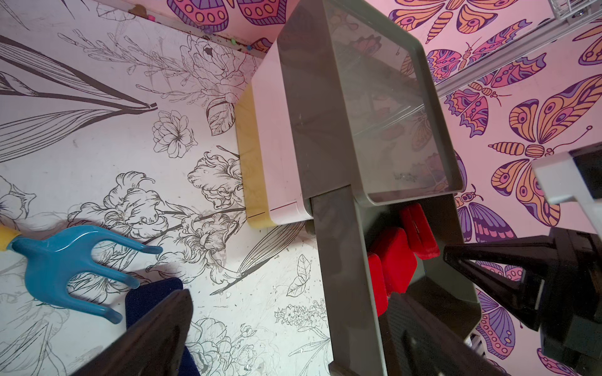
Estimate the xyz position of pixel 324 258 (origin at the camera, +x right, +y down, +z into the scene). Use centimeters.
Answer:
(3.0, 6.2, 18.8)

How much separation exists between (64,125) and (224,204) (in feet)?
0.641

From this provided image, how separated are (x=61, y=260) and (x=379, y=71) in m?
0.367

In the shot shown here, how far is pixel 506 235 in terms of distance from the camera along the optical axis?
0.594m

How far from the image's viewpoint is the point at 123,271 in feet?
0.770

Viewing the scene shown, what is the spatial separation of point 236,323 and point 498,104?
0.830 m

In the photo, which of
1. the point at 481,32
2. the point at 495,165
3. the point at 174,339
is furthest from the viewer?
the point at 495,165

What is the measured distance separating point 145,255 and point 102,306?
2.19 inches

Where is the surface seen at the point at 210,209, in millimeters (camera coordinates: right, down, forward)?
(-115, 34, 300)

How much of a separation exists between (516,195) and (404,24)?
1.733 feet

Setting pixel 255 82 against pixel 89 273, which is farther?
pixel 255 82

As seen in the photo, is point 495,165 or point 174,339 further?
point 495,165

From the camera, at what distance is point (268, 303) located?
12.45 inches

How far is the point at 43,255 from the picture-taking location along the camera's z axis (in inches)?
7.87

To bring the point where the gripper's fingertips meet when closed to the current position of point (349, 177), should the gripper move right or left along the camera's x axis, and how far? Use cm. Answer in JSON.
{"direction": "right", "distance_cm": 4.4}

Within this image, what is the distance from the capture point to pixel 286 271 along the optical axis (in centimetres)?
34.3

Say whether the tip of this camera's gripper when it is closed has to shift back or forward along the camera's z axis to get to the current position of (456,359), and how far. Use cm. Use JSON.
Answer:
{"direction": "back", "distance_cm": 3.1}

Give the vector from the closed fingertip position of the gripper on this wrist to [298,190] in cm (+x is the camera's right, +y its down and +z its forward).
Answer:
(0.7, -4.5, 11.9)

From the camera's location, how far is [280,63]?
23.4 centimetres

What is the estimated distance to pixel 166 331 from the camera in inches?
2.93

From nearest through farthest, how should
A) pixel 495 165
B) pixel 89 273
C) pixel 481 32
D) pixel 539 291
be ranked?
pixel 539 291 → pixel 89 273 → pixel 481 32 → pixel 495 165

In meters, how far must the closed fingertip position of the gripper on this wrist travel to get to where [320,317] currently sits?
0.313

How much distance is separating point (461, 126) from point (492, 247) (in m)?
0.636

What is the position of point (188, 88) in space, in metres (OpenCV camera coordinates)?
(-0.156, -0.137, 0.323)

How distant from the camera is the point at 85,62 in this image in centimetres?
25.9

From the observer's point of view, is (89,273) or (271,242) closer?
(89,273)

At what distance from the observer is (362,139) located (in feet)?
0.584
